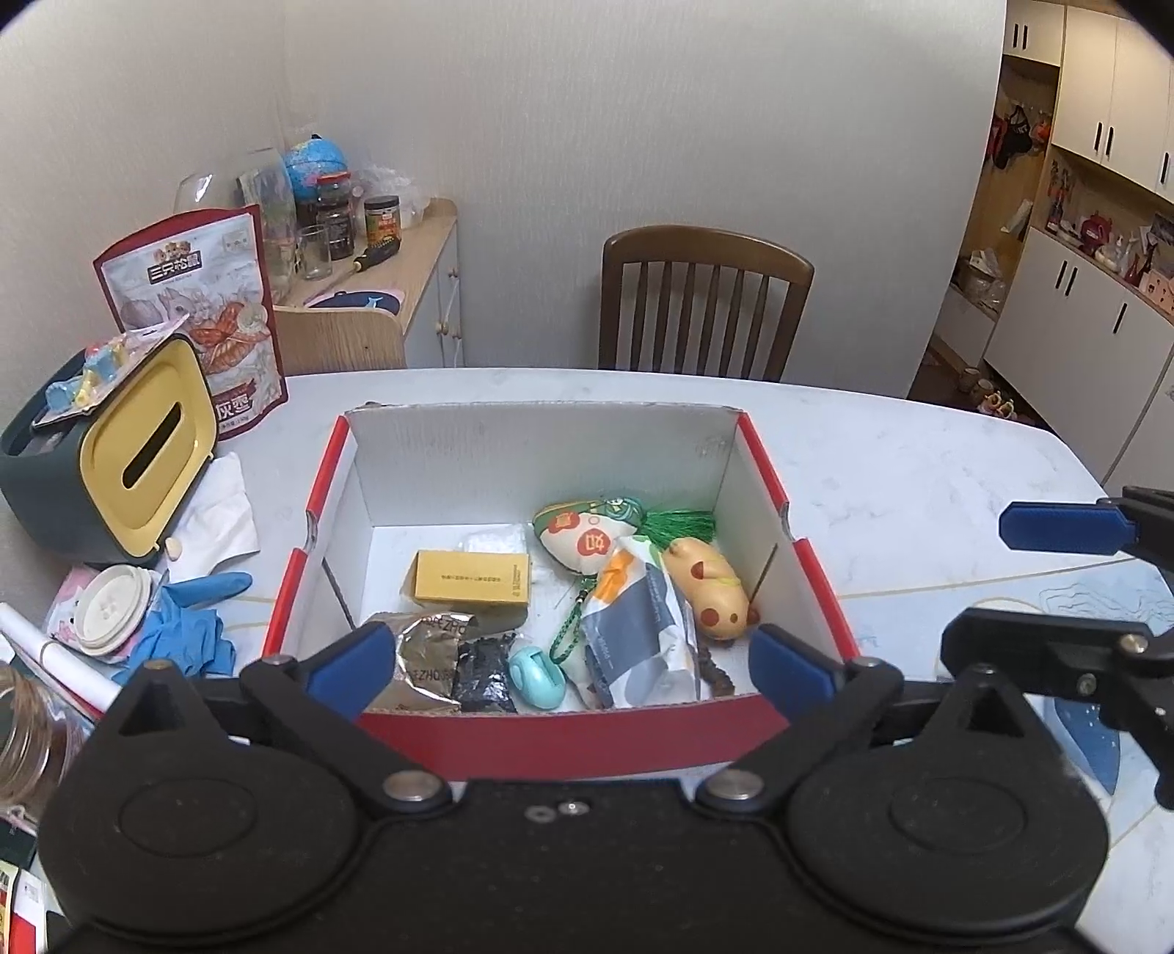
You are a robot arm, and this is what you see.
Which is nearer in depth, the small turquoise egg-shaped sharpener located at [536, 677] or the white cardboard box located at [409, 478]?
Closer: the small turquoise egg-shaped sharpener
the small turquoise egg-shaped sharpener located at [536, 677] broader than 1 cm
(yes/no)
yes
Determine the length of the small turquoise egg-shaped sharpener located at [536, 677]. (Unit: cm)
Roughly 4.0 cm at its longest.
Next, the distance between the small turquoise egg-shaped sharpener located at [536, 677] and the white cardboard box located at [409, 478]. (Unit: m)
My estimate is 0.174 m.
